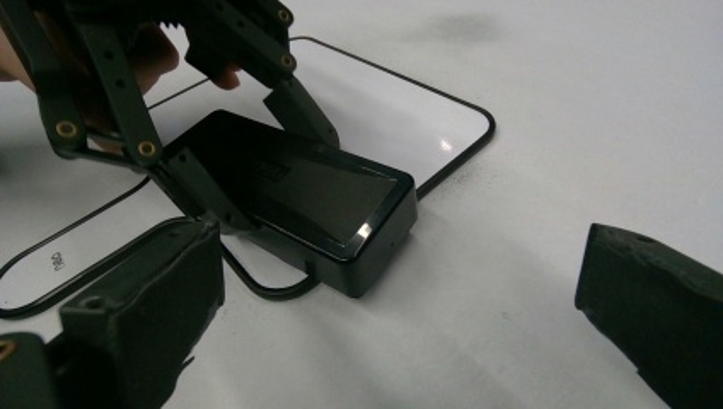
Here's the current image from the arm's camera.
distance from camera to the point at (33, 271) in centimetres? approx. 18.0 centimeters
Tell me which of the point at (660, 210) and the point at (154, 116) is more distant from the lens. the point at (154, 116)
What's the camera's distance to the point at (624, 362) in centimetres? approx. 12.3 centimeters
Between the point at (300, 276) and the point at (248, 384), which is further from where the shot was taken? the point at (300, 276)
depth of the point at (544, 362)
Report lengths in centimetres. approx. 12.7 centimeters
how far the point at (624, 362) from the point at (33, 271)
Report lengths in centimetres. approx. 25.6 centimeters
